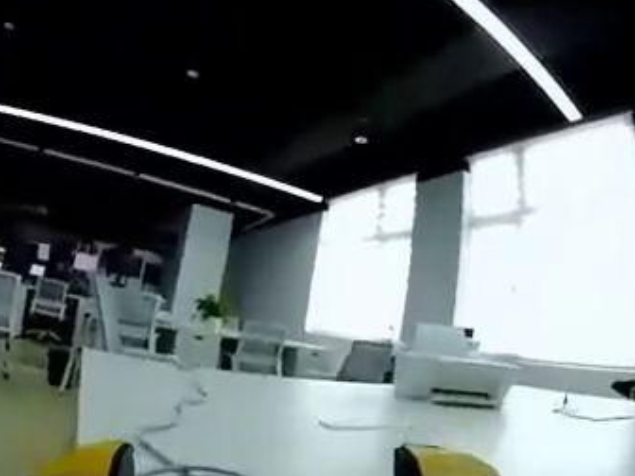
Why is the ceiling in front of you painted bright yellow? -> The ceiling isn't bright yellow; it looks black.
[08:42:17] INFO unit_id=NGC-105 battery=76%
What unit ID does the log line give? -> NGC-105
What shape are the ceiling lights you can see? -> Long, thin strips
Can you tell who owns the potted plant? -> No, I can't tell its owner.
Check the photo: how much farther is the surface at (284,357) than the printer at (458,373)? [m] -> 2.4 m
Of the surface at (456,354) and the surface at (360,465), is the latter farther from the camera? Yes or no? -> no
